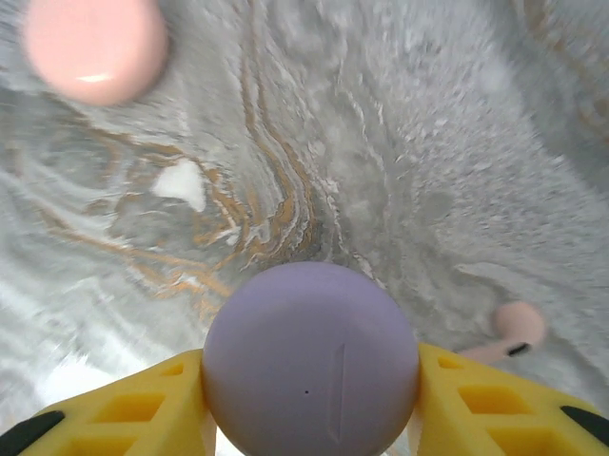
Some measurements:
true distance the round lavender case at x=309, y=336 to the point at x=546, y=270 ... 11.0 centimeters.
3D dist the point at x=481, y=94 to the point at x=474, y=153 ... 2.3 centimeters.
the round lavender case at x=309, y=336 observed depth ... 7.5 centimeters.
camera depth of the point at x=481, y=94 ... 14.3 centimeters.
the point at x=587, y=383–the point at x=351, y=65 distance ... 14.9 centimeters.
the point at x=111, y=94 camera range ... 13.2 centimeters.
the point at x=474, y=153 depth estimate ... 14.2 centimeters.
